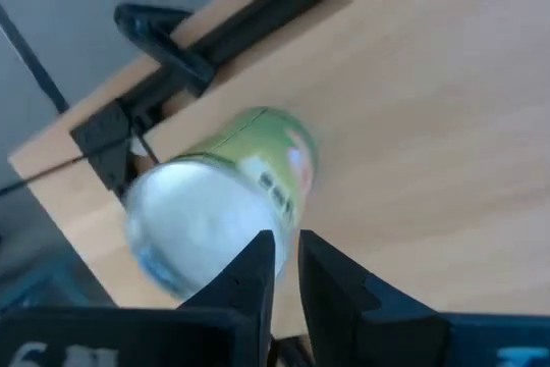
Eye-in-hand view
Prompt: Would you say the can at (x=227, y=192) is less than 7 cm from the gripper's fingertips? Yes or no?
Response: Yes

